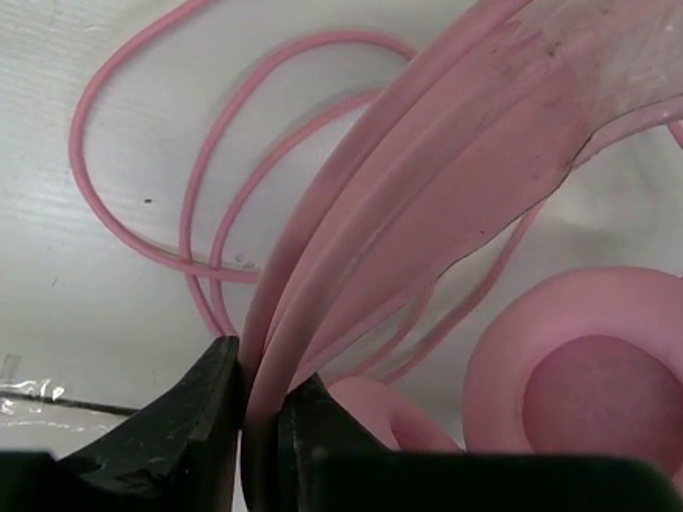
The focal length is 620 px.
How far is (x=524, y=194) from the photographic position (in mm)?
101

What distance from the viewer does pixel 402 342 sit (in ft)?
0.964

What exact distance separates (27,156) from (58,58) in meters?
0.038

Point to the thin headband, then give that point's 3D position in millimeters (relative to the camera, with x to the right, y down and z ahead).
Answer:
[441, 110], at (14, -21, 93)

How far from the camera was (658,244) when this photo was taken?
306 millimetres

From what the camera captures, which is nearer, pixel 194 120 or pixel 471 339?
pixel 194 120

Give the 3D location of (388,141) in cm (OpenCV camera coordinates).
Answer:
(0.7, -1.8, 9.8)

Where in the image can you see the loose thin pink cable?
[75, 142]

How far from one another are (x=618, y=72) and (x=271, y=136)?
0.542 ft

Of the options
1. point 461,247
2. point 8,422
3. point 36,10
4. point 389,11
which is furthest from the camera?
point 8,422

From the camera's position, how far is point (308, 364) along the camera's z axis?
109 millimetres

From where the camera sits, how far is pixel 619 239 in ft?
0.983

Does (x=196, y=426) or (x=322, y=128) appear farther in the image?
(x=322, y=128)

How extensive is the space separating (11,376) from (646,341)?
24.7cm

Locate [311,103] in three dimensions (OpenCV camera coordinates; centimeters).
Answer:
(-1.2, -5.8, 23.9)

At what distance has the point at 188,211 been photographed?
0.242m

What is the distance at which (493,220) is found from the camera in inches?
4.11

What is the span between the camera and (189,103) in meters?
0.228
